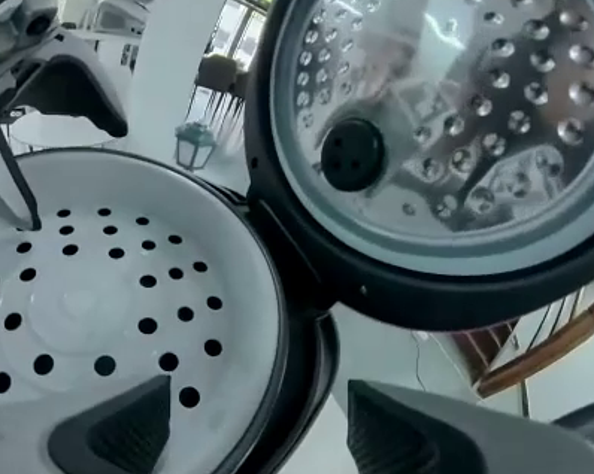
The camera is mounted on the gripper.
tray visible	yes
